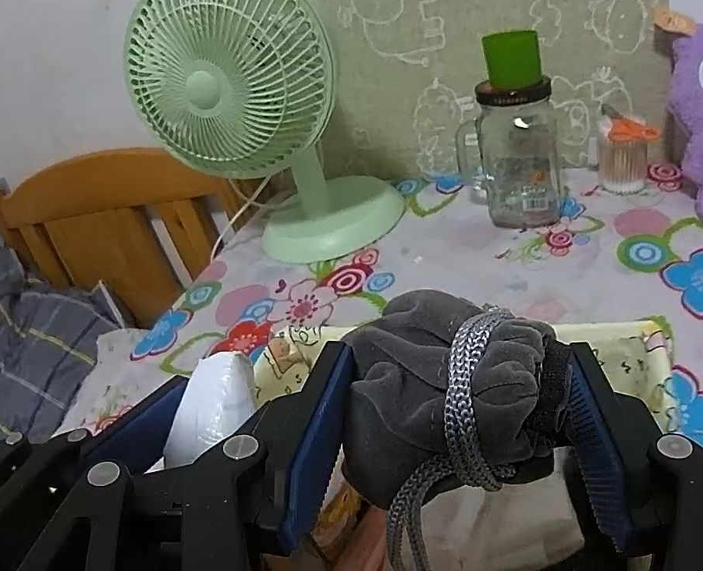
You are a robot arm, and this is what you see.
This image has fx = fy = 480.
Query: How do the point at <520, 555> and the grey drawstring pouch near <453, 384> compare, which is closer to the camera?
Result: the grey drawstring pouch near <453, 384>
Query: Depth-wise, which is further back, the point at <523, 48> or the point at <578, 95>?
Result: the point at <578, 95>
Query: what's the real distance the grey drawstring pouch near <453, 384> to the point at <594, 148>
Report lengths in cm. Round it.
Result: ~51 cm
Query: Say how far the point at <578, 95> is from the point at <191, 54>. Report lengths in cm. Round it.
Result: ~41 cm
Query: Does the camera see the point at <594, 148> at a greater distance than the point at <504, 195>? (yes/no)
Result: yes
